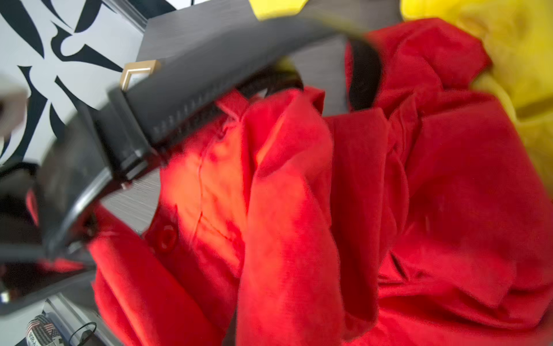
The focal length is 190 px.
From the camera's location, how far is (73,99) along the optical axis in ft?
1.66

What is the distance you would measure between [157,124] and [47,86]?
2.132 feet

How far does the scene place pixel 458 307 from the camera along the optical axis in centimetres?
15.5

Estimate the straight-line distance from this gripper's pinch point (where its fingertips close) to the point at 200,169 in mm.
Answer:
62

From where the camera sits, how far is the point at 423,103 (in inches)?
7.81

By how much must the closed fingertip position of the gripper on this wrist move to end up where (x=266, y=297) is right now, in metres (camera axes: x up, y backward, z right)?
(0.016, 0.036, -0.001)

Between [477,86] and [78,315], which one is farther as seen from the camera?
[78,315]

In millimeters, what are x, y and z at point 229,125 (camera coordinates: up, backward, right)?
(20, -85, -17)

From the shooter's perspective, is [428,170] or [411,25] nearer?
[428,170]

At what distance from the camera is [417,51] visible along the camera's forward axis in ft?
0.70

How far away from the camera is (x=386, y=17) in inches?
10.73

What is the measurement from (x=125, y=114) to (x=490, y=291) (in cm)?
25.4

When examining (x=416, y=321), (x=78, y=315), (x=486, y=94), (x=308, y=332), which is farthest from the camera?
(x=78, y=315)

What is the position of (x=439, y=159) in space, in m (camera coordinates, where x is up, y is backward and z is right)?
(0.013, -0.180, 0.161)

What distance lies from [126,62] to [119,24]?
0.09 metres

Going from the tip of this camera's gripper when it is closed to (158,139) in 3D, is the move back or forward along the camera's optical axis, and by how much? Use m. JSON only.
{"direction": "back", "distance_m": 0.019}

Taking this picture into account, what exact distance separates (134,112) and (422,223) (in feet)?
0.75

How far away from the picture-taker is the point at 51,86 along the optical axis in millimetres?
471

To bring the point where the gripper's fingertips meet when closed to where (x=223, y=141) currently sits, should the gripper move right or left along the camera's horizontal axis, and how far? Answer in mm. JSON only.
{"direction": "left", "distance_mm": 20}

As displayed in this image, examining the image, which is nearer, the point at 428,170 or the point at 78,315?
the point at 428,170

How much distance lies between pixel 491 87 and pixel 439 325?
21.1 centimetres

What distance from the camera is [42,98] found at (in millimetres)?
463

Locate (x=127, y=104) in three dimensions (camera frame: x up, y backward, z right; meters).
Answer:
(0.025, -0.075, -0.054)

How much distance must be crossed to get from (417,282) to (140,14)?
845 mm

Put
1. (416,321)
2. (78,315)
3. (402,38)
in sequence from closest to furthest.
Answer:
(416,321) < (402,38) < (78,315)

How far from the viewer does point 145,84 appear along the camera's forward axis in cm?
7.7

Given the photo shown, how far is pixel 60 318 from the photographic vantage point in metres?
0.46
